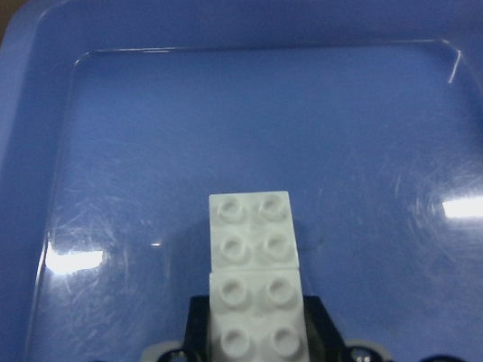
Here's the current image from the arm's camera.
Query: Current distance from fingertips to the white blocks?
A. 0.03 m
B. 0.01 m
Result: A
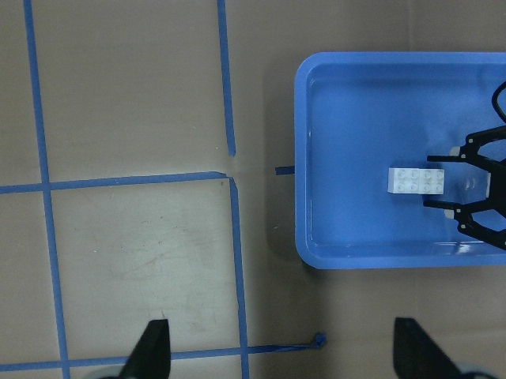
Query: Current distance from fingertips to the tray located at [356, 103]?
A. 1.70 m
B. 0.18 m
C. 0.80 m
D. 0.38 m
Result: D
